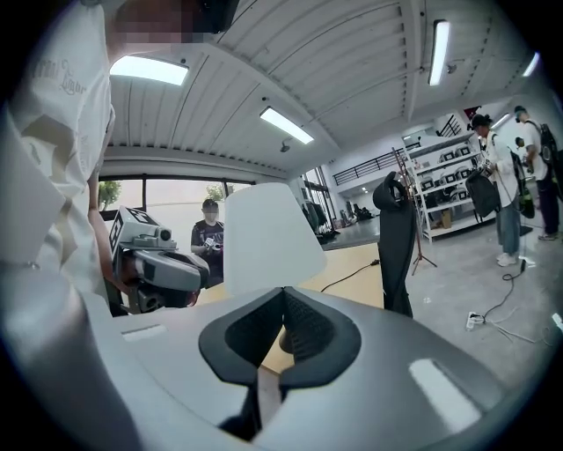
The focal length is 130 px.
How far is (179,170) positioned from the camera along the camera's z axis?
2.08 metres

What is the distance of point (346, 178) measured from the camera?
16.620ft

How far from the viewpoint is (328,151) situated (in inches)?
131.77

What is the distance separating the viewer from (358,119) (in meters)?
2.16

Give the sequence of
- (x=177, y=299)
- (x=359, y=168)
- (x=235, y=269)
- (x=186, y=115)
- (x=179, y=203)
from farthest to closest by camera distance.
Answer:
1. (x=359, y=168)
2. (x=179, y=203)
3. (x=186, y=115)
4. (x=235, y=269)
5. (x=177, y=299)

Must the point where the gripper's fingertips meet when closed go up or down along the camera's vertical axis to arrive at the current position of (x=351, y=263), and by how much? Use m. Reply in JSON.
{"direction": "down", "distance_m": 0.173}

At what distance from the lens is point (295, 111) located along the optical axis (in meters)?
1.84

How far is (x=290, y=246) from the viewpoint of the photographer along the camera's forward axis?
19.7cm

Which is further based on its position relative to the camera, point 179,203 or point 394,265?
point 179,203

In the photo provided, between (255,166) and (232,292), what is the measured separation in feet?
11.60

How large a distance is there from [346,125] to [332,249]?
9.607 feet

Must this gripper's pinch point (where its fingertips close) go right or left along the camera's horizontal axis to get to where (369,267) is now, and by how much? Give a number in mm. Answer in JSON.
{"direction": "right", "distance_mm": 413}

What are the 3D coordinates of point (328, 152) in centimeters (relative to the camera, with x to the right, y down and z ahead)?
(125.8, -194.9, 335.3)

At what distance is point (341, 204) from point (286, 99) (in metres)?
4.72

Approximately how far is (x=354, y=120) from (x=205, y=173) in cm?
339.8

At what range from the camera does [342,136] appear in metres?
2.77

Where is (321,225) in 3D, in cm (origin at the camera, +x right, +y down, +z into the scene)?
(130.5, 7.5, 444.8)

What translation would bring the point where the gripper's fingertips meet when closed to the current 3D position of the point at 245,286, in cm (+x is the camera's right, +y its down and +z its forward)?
(-4.7, 3.9, 7.1)

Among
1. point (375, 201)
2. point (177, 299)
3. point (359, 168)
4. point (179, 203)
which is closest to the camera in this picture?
point (177, 299)

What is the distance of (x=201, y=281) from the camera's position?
12.4 centimetres

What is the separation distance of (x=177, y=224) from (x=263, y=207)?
2659 millimetres

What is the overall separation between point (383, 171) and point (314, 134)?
3.92m

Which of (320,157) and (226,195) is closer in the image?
(226,195)

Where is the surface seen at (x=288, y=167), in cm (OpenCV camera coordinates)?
(14.9, -172.9, 399.8)

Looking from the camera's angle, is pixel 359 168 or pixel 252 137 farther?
pixel 359 168

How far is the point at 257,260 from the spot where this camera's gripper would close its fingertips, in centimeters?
8.5

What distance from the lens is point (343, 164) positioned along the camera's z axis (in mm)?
5031
